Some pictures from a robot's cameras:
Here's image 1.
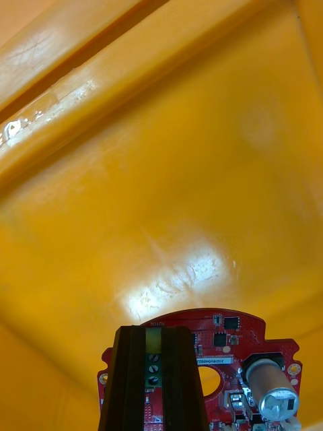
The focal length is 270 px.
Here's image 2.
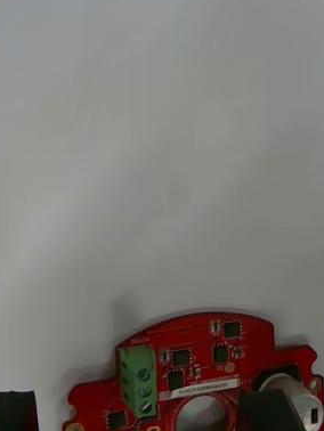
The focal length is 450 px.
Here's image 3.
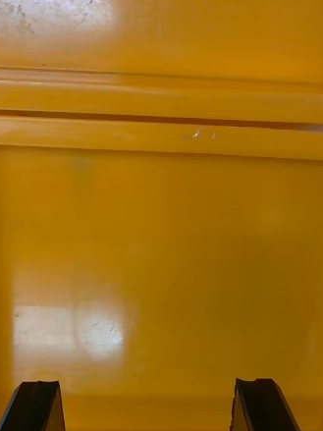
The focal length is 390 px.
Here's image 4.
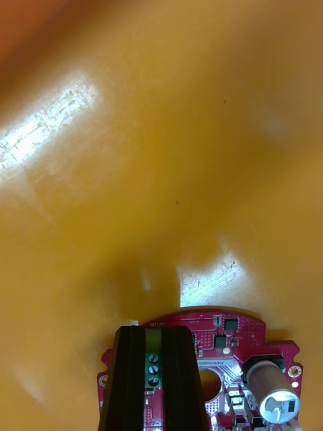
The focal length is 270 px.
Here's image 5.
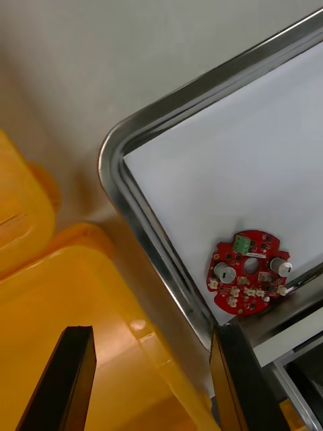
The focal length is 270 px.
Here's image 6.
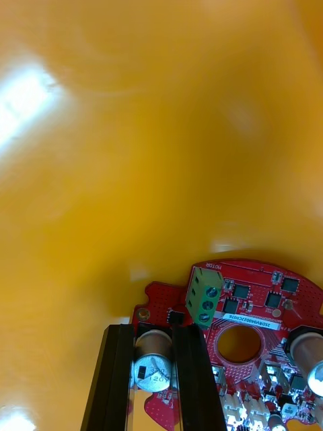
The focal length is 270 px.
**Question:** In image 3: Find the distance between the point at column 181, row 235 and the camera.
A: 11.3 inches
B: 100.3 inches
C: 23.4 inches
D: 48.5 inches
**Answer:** A: 11.3 inches

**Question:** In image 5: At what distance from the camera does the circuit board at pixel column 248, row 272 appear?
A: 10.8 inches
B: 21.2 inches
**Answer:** A: 10.8 inches

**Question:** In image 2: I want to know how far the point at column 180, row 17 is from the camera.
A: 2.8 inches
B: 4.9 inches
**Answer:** B: 4.9 inches

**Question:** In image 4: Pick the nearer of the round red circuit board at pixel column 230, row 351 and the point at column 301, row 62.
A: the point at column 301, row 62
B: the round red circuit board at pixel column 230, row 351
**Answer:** A: the point at column 301, row 62

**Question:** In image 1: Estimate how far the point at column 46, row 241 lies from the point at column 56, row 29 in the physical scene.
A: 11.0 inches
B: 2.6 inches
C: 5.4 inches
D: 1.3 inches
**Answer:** C: 5.4 inches

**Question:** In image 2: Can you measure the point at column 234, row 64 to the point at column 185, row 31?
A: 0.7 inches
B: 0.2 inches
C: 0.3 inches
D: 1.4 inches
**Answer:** A: 0.7 inches

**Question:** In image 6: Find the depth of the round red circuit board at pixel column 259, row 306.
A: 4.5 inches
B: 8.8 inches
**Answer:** A: 4.5 inches

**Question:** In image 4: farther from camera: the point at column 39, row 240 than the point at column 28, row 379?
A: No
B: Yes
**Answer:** A: No

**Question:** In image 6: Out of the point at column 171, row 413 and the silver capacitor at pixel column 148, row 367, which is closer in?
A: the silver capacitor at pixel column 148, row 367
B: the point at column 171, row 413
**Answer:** A: the silver capacitor at pixel column 148, row 367

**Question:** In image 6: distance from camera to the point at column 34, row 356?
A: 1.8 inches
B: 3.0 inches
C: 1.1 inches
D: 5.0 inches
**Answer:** D: 5.0 inches

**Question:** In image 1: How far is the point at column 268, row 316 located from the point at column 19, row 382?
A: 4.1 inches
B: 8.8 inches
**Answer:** B: 8.8 inches

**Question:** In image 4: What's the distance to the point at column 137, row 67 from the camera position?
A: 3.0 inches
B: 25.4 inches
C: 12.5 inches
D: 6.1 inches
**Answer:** A: 3.0 inches

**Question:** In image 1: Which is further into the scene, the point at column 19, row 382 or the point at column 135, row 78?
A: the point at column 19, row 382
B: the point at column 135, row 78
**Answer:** A: the point at column 19, row 382

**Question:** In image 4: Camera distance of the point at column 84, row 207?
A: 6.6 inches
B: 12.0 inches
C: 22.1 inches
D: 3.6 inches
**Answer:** D: 3.6 inches

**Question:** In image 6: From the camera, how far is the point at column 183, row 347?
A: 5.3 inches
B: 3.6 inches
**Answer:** B: 3.6 inches

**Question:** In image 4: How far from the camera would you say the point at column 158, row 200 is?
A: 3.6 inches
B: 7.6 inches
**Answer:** A: 3.6 inches

